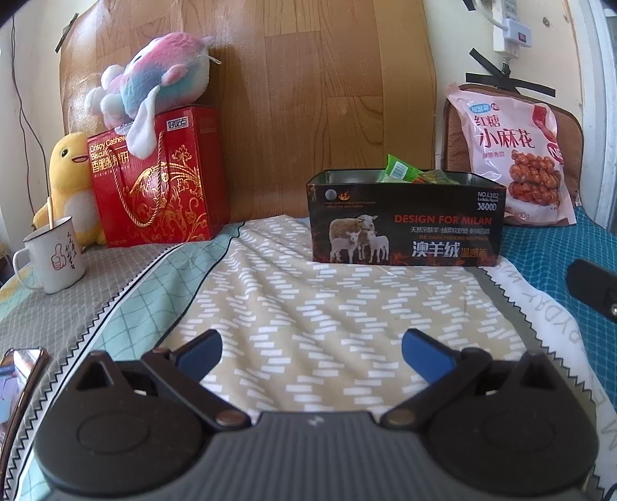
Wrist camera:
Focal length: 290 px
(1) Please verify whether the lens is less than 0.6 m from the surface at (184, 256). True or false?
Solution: True.
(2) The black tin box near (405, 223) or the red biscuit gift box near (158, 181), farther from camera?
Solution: The red biscuit gift box is deeper.
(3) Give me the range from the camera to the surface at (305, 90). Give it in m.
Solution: 0.380 m.
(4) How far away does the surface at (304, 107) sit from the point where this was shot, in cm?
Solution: About 39.5 cm.
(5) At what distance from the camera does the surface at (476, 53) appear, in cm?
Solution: Approximately 34.0 cm.
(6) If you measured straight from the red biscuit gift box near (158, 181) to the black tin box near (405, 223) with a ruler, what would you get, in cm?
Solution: Looks like 31.3 cm.
